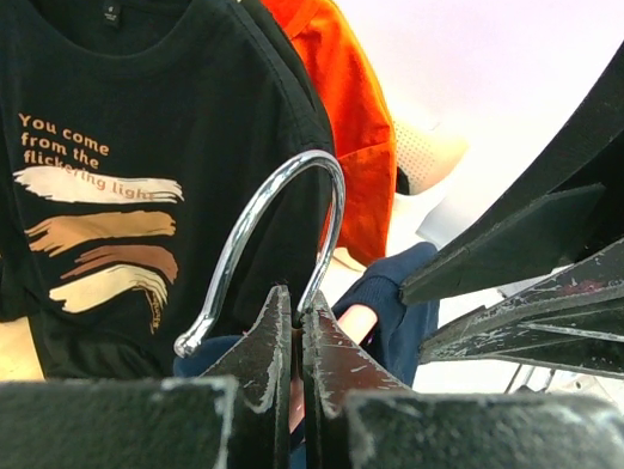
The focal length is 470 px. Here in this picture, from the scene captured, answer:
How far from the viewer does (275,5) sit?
405mm

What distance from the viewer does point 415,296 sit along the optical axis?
182 mm

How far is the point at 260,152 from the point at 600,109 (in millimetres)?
236

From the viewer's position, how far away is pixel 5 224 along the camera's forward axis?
52.8cm

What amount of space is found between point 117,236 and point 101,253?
1.74 inches

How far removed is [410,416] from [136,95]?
39.4 centimetres

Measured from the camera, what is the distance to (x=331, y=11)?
38.6 centimetres

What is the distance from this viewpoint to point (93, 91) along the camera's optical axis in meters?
0.39

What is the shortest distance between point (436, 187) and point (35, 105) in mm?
523

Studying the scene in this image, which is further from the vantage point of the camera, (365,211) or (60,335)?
(60,335)

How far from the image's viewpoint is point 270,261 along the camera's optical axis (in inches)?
14.93

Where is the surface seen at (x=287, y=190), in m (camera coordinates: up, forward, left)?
(0.032, 0.343, 0.018)

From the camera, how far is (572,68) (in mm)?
677

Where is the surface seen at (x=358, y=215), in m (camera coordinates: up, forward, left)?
(0.019, 0.492, -0.048)

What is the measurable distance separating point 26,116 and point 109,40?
123mm

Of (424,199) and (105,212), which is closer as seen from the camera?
(105,212)

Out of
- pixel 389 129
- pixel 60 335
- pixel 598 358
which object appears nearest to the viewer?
pixel 598 358

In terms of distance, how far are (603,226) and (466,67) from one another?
0.66 meters

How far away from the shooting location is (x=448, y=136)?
0.83 meters

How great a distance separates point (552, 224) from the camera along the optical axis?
0.17m

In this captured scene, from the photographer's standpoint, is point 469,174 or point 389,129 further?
point 469,174

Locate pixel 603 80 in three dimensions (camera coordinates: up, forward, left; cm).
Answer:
(4.9, 15.1, -9.3)

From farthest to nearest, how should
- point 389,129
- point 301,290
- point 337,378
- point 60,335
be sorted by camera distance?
point 60,335, point 389,129, point 301,290, point 337,378
